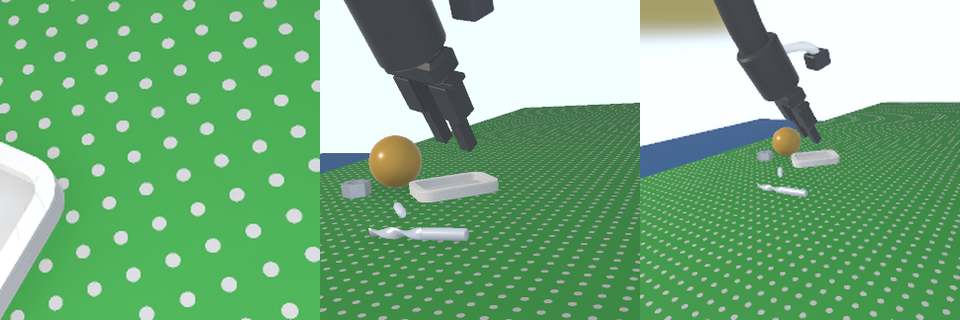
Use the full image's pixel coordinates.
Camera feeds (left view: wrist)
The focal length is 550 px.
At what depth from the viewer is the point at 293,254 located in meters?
0.197

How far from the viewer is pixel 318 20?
241 millimetres

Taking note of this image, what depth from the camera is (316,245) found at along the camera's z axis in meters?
0.197

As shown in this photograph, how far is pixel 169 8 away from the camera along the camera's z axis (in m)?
0.255

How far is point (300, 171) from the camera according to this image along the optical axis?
0.211 metres
